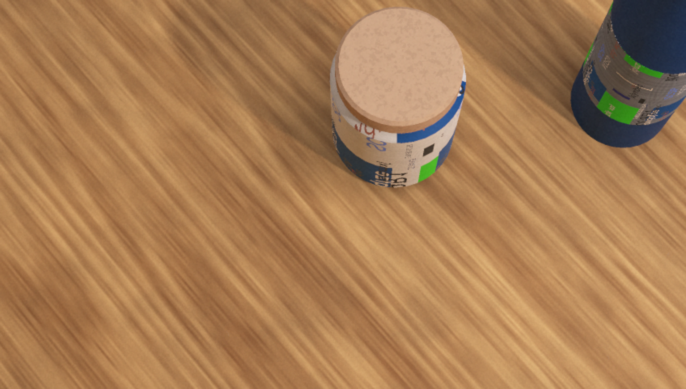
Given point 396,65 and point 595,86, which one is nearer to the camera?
point 396,65

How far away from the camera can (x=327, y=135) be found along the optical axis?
0.70m

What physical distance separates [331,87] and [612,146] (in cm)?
18.8

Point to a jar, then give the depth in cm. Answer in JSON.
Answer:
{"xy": [395, 96], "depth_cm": 59.2}

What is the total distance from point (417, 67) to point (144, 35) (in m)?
0.20

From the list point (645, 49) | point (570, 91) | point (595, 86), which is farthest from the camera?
point (570, 91)

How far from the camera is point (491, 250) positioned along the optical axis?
676 mm

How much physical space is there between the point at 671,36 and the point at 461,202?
6.95 inches

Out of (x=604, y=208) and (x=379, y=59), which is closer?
(x=379, y=59)

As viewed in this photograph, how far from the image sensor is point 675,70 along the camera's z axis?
580mm

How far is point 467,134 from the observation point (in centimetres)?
69.7

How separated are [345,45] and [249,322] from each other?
174mm

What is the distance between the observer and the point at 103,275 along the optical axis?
674mm

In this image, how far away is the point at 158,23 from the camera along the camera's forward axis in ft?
2.36

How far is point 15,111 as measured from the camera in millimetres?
704

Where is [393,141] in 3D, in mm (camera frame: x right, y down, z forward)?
(26, -28, 605)

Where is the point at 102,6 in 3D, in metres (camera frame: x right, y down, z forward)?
(-0.151, -0.117, 0.723)

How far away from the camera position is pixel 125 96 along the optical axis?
2.315ft
